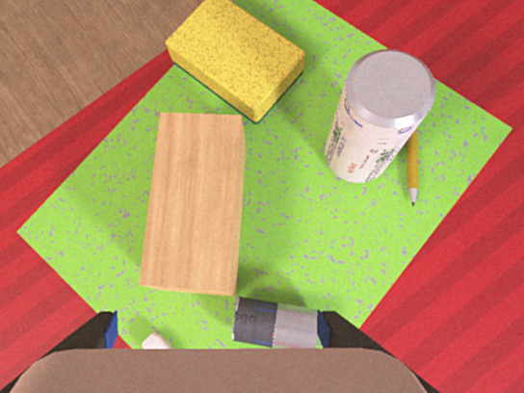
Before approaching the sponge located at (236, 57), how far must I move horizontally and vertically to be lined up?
Right 0.017 m; up 0.101 m
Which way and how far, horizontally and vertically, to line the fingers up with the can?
Right 0.095 m; up 0.060 m
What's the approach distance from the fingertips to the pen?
0.252 m
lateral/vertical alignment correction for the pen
Right 0.161 m; up 0.012 m
